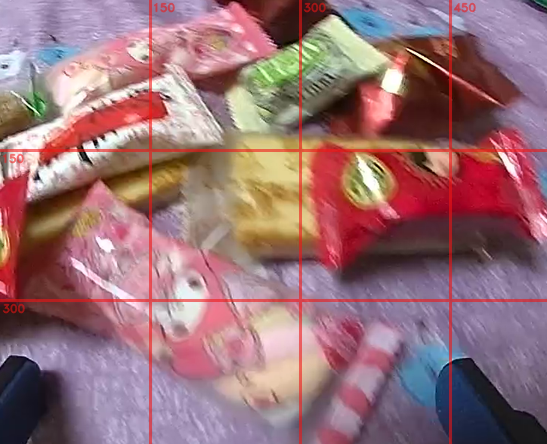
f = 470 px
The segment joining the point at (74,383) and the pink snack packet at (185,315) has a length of 3.8 cm.
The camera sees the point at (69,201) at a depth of 12.0 cm.
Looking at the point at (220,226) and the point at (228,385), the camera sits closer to the point at (228,385).
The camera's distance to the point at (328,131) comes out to 16.3 cm.
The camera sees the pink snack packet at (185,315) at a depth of 10.1 cm.
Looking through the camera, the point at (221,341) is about 10.0 cm away.
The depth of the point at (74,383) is 10.7 cm.
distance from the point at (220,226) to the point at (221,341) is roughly 3.4 cm
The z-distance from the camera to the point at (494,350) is 12.0 cm.
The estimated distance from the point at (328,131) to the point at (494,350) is 9.2 cm.
